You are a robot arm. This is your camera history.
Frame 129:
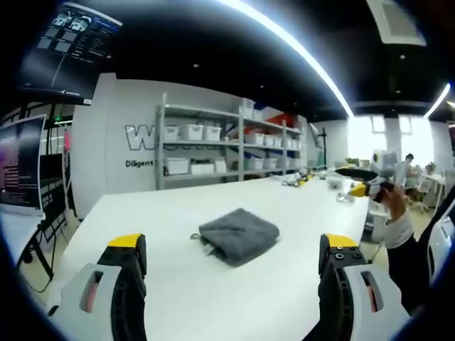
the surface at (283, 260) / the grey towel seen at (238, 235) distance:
0.138 meters
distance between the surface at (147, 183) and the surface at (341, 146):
6.823 meters
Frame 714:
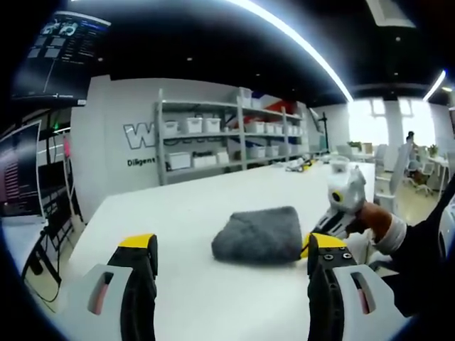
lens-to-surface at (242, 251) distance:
0.271 meters
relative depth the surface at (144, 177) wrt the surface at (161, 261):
2.169 meters
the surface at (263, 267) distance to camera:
0.259 meters
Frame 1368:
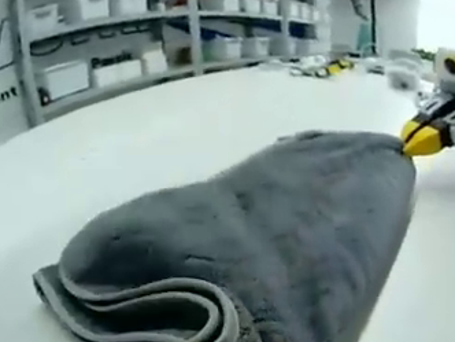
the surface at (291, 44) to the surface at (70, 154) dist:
4.098 meters
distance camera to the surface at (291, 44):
3.952 meters
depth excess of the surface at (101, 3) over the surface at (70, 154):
1.321 meters
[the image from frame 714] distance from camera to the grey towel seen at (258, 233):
0.309 meters
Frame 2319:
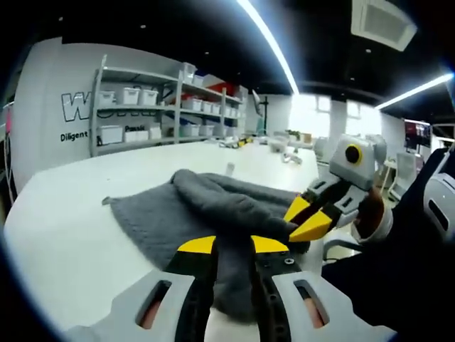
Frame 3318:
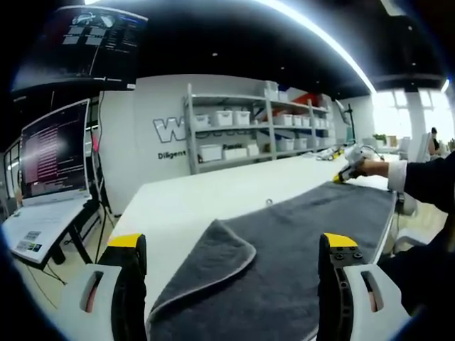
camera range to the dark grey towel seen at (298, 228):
0.293 meters
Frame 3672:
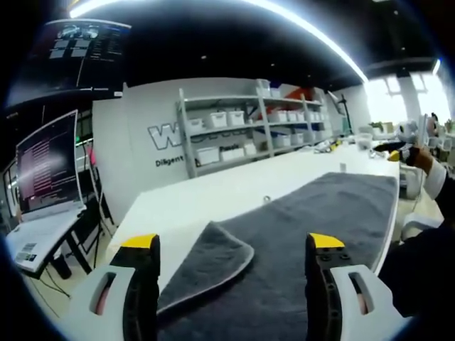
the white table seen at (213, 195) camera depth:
0.616 meters
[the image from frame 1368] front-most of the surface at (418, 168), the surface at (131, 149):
the surface at (418, 168)
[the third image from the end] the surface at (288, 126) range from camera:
5.372 meters
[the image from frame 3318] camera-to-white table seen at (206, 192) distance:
0.668 meters
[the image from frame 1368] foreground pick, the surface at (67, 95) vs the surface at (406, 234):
the surface at (406, 234)
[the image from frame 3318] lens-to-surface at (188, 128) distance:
2.678 meters
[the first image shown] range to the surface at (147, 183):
2.501 meters
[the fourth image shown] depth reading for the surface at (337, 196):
0.186 meters
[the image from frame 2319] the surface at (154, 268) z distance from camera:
0.141 meters
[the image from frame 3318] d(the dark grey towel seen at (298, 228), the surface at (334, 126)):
5.435 meters
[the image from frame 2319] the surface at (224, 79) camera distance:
4.567 meters
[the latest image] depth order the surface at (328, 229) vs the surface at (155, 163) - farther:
the surface at (155, 163)
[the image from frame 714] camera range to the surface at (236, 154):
3.540 meters
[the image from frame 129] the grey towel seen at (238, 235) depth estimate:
0.370 meters
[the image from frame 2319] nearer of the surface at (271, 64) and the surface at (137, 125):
the surface at (137, 125)
